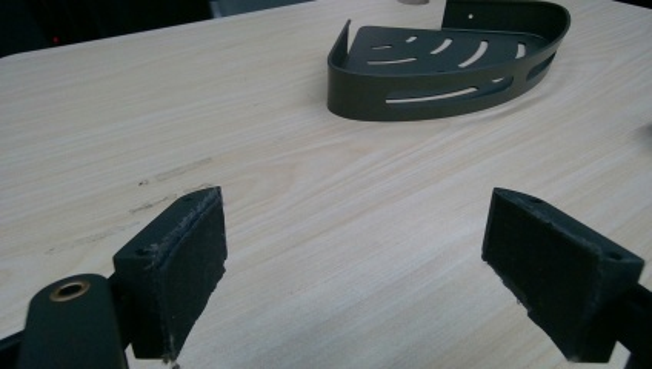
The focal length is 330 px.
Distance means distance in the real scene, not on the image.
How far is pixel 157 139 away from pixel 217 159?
6.1 cm

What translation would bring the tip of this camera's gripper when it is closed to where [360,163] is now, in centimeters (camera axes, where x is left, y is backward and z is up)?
(-1.5, -12.5, 2.2)

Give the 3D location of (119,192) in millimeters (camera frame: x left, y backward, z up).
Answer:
(140, -224, -5)

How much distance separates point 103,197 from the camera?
0.726ft

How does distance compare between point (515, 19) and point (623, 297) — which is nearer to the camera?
point (623, 297)

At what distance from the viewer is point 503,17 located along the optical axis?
0.394 metres

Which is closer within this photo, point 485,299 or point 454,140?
point 485,299

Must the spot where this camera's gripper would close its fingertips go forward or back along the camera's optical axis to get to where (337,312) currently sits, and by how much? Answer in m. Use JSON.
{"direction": "forward", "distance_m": 0.048}

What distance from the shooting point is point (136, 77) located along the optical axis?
345 mm

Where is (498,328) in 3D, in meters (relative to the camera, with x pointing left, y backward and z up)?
(-0.080, -0.154, -0.067)

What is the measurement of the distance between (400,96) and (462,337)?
185 mm

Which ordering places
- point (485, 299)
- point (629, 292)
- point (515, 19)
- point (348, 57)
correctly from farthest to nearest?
point (515, 19) > point (348, 57) > point (485, 299) > point (629, 292)

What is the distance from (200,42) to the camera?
407 millimetres

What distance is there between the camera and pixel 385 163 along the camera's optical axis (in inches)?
9.38

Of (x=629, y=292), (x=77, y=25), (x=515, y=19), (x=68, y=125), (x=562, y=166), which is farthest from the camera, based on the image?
(x=77, y=25)

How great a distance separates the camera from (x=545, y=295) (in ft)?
0.246

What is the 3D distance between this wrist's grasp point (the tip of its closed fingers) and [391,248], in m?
0.083

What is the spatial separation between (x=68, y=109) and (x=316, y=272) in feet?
0.937

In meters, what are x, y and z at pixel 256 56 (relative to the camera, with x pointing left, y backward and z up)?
(0.079, -0.375, 0.145)

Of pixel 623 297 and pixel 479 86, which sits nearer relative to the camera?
pixel 623 297

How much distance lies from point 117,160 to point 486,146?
27.7 centimetres

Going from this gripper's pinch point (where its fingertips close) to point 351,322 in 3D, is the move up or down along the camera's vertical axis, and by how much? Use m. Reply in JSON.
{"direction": "down", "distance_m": 0.058}

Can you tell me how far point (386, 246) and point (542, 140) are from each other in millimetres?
163

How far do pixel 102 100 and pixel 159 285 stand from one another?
321mm

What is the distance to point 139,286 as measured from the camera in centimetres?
6.4

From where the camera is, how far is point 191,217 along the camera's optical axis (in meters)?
0.080

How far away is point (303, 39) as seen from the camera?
1.329 feet
